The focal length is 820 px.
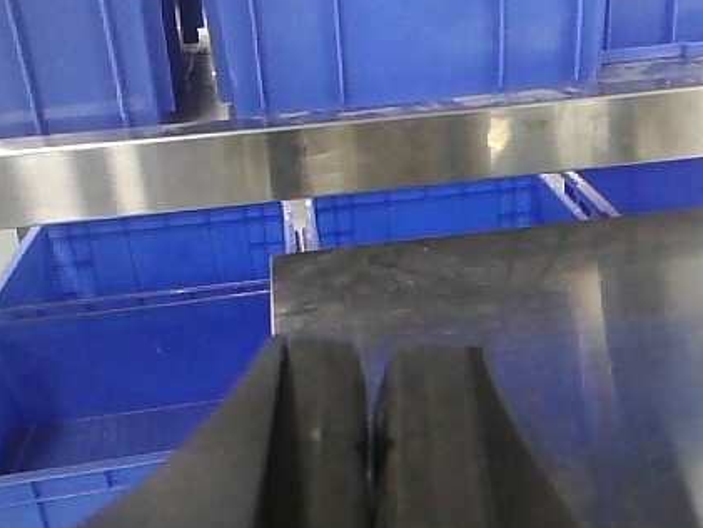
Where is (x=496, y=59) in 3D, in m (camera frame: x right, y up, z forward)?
(0.122, 0.171, 0.682)

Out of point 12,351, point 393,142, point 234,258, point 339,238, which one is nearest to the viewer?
point 393,142

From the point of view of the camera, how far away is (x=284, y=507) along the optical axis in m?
0.086

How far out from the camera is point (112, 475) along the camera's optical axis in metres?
0.871

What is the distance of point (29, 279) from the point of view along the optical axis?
1380 millimetres

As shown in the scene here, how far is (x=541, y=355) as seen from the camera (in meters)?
0.507

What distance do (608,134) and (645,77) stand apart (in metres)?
0.089

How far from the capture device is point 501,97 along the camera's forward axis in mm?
665

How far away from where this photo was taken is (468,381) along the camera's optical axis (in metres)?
0.103

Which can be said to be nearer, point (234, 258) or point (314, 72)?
point (314, 72)

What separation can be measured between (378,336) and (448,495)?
1.501 ft

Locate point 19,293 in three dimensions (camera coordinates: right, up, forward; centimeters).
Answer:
(-52.8, -4.6, 132.3)

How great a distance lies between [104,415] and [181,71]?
676 millimetres

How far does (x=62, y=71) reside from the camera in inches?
24.89

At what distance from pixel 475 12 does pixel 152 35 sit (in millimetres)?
260

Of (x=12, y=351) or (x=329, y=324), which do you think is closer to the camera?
(x=329, y=324)

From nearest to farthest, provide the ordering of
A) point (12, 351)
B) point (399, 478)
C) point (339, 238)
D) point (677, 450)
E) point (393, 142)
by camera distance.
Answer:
point (399, 478) < point (677, 450) < point (393, 142) < point (12, 351) < point (339, 238)

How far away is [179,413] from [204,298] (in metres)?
0.181

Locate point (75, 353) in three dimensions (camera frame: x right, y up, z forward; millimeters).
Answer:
(-398, -129, 1207)

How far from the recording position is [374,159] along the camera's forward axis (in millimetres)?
637

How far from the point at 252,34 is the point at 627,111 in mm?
300

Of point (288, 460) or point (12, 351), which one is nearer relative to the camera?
point (288, 460)

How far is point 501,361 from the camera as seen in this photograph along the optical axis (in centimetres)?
50.4
